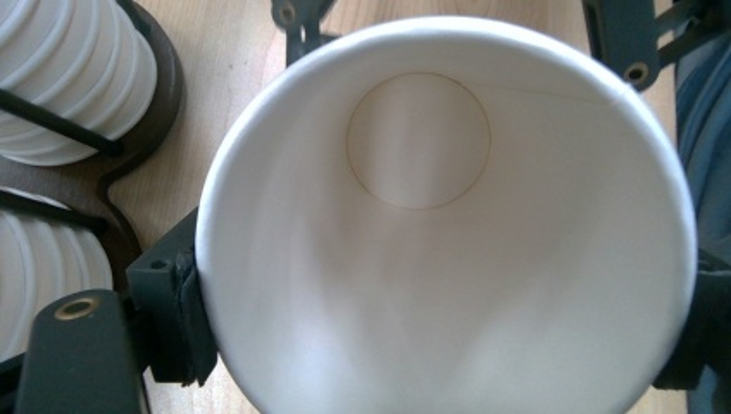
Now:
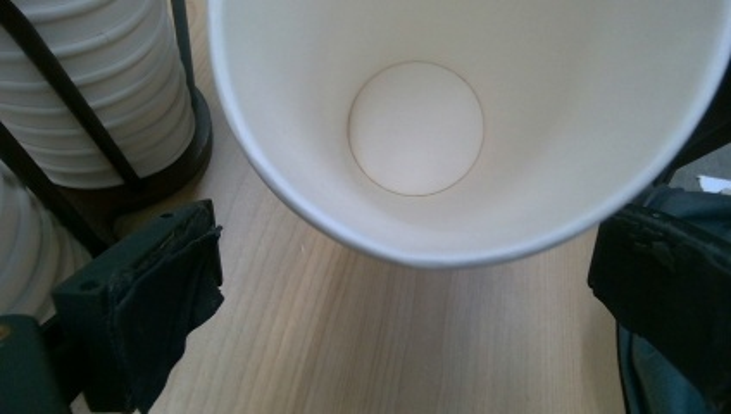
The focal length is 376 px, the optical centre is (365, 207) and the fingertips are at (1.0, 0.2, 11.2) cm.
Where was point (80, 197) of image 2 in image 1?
[63, 173]
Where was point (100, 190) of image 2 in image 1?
[79, 162]
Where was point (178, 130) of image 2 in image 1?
[139, 77]
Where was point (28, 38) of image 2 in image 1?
out of view
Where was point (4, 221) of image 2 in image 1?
out of view
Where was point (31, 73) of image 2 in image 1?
out of view
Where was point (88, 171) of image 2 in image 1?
[56, 148]
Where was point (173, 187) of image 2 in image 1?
[154, 139]
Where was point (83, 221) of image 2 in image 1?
[73, 211]
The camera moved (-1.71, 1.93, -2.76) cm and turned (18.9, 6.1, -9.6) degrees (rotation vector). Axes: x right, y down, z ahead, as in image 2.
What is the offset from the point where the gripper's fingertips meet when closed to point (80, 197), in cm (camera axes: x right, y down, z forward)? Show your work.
Match in image 1: (63, 173)
Lens distortion: small
With the camera's turn undone = (63, 173) rotated by (-18.9, -6.1, 9.6) degrees = (-10, 242)
Parallax in x = -10 - 80 = -90 px
Pixels from centre = -10 - 365 = -375 px
Depth = (focal length × move right - pixels from centre × move ahead) / parallax = (376 × (-1.71) - (-375) × (-2.76)) / (-90) = (-642.96 - 1035) / (-90) = -1677.96 / (-90) = 18.6 cm
Right of the camera ≈ -14.3 cm
Down from the camera ≈ -0.5 cm
Offset = (right, down, depth) - fingertips = (-14.3, -0.5, 18.6) - (1.0, 0.2, 11.2) = (-15.3, -0.7, 7.4) cm
Would the fingertips close on that exact spot? no
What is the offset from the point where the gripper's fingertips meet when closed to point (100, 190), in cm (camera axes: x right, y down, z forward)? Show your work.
Match in image 1: (79, 162)
Lens distortion: small
With the camera's turn undone = (79, 162) rotated by (-18.9, -6.1, 9.6) degrees = (14, 233)
Parallax in x = 14 - 100 = -86 px
Pixels from centre = 14 - 365 = -351 px
Depth = (focal length × move right - pixels from centre × move ahead) / parallax = (376 × (-1.71) - (-351) × (-2.76)) / (-86) = (-642.96 - 968.76) / (-86) = -1611.72 / (-86) = 18.7 cm
Right of the camera = (x - centre x) × depth / focal length = (100 - 365) × 18.7 / 376 = -13.2 cm
Down from the camera = (y - centre y) × depth / focal length = (190 - 207) × 18.7 / 376 = -0.8 cm
Offset = (right, down, depth) - fingertips = (-13.2, -0.8, 18.7) - (1.0, 0.2, 11.2) = (-14.2, -1.0, 7.5) cm
Would the fingertips close on that exact spot? no
